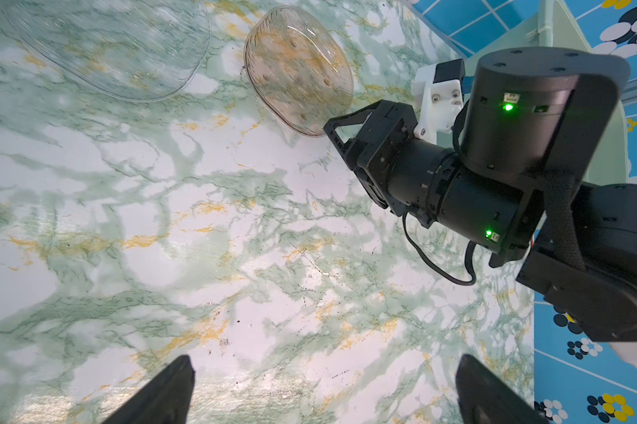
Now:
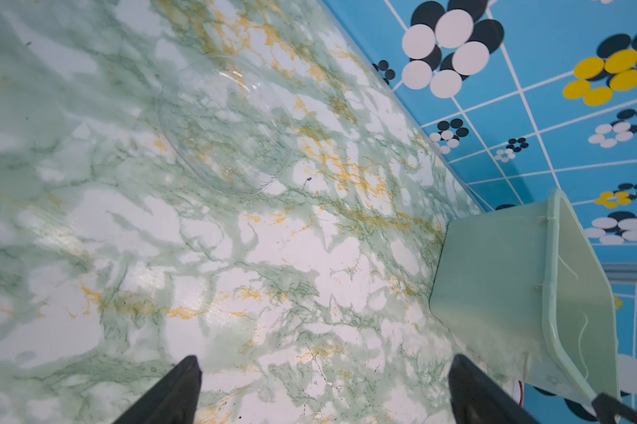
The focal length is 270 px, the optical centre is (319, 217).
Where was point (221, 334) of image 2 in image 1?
[192, 253]
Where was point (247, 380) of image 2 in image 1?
[235, 288]
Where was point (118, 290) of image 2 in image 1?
[55, 234]
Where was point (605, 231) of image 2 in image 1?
[617, 42]
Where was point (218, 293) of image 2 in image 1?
[174, 214]
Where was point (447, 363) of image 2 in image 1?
[449, 231]
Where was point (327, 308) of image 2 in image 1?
[305, 204]
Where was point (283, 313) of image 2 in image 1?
[256, 219]
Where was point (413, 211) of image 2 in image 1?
[386, 80]
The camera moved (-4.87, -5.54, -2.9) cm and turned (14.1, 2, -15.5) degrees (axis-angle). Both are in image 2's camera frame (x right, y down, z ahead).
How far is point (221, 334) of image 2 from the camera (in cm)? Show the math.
Match in image 1: (192, 253)
Lens distortion: small, but non-square pixels can throw off triangulation
Depth by eye ≈ 28.9 cm
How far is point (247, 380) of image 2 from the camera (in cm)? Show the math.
Match in image 1: (235, 288)
Lens distortion: small, but non-square pixels can throw off triangulation
Depth by eye ≈ 29.9 cm
